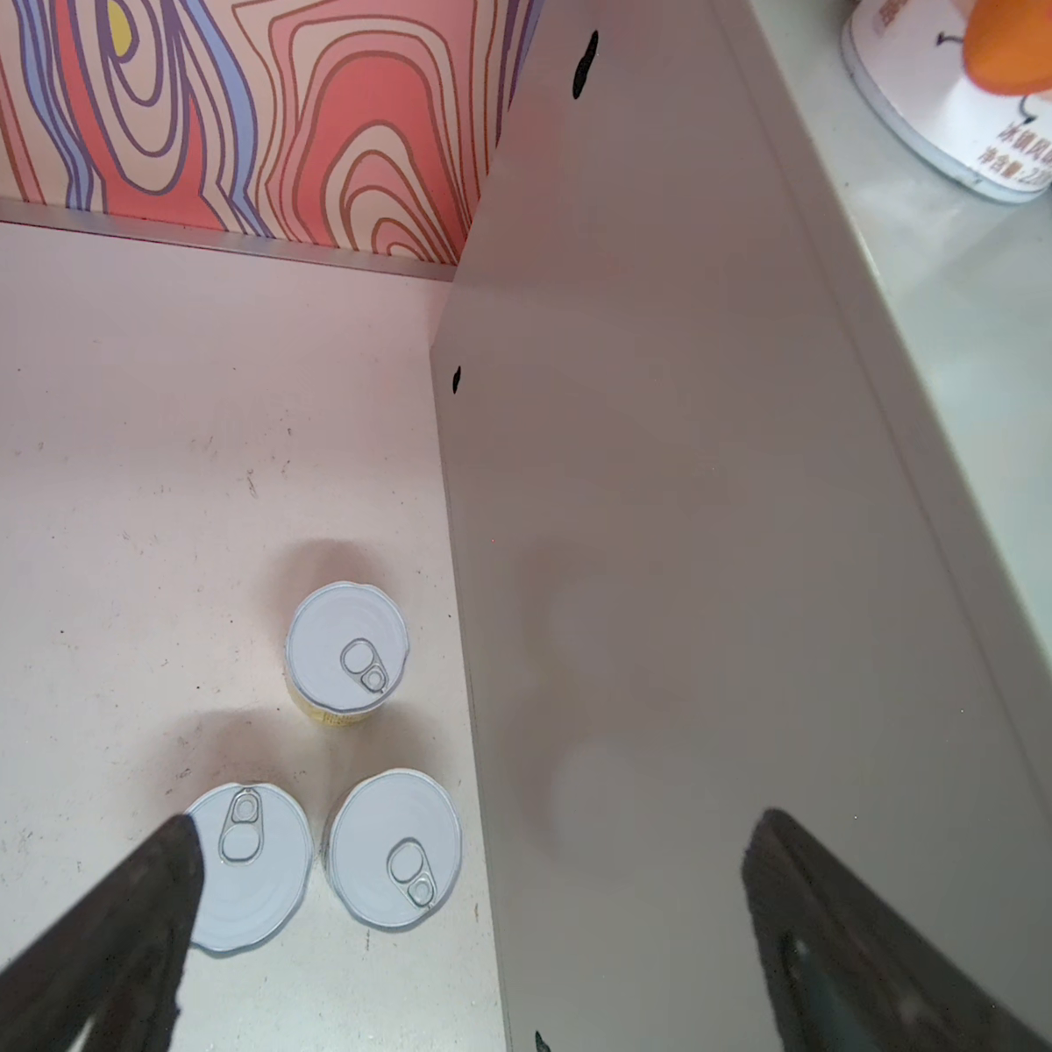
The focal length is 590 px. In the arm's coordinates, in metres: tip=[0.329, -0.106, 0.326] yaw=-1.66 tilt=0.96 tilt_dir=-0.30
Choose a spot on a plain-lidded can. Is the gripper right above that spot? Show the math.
Plain-lidded can: pixel (393, 849)
Going straight down, the gripper lands at: (325, 840)
Error right in the image: about 0.037 m
Error up in the image: about -0.005 m
Image right, in the arm's axes = (cos(yaw), sin(yaw)) = (cos(-1.66), sin(-1.66)) = (-0.089, -0.996)
Image up, in the arm's axes = (-sin(yaw), cos(yaw)) = (0.996, -0.089)
Move = error right * image right + error up * image up = 0.037 * (-0.089, -0.996) + (-0.005) * (0.996, -0.089) = (-0.008, -0.036) m
Goal = tip + move = (0.329, -0.106) + (-0.008, -0.036) = (0.321, -0.142) m
Length of the move = sqrt((-0.008)^2 + (-0.036)^2) = 0.037 m
Lined up (within 0.02 m)? 0.037 >= 0.02, so no
